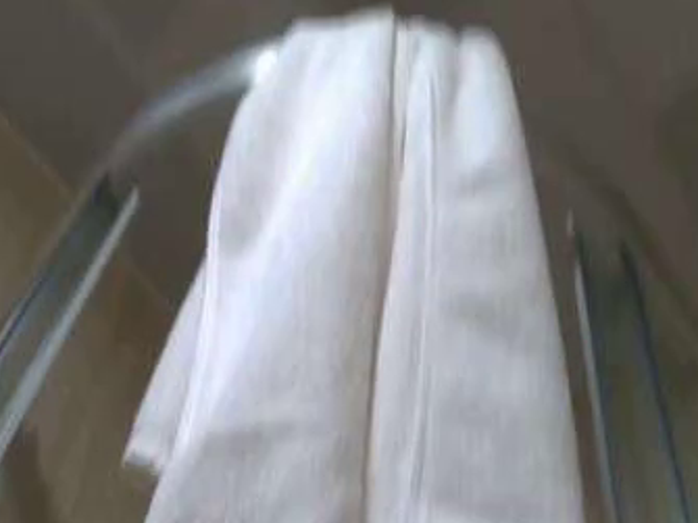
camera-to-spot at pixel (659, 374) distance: 65.8 centimetres
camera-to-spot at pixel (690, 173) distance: 110.2 centimetres
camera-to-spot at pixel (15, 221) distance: 118.4 centimetres
